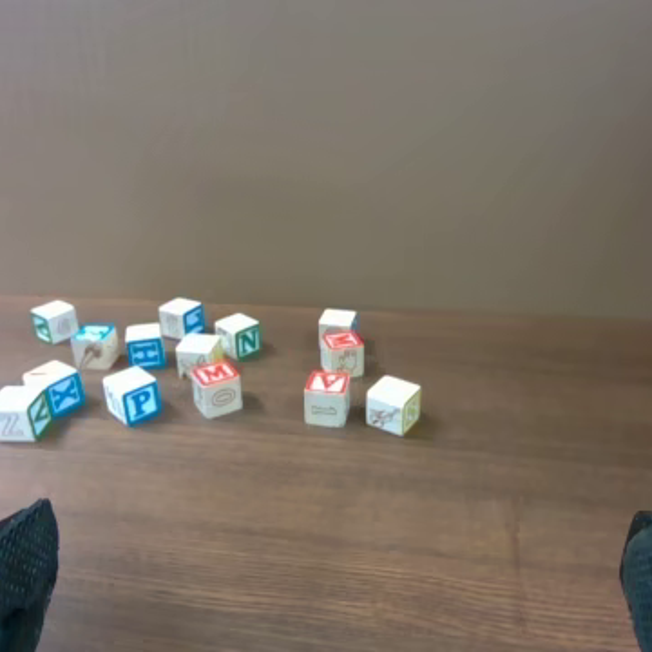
If you packed items into a bag while scanning the picture left to right, would the red-faced cube at x=214, y=377 go in after the pale cube at x=328, y=386?
=> no
Sorting the pale cube at x=328, y=386 and the red-faced cube at x=214, y=377 by pixel x in ascending order, which comes first, the red-faced cube at x=214, y=377 or the pale cube at x=328, y=386?
=> the red-faced cube
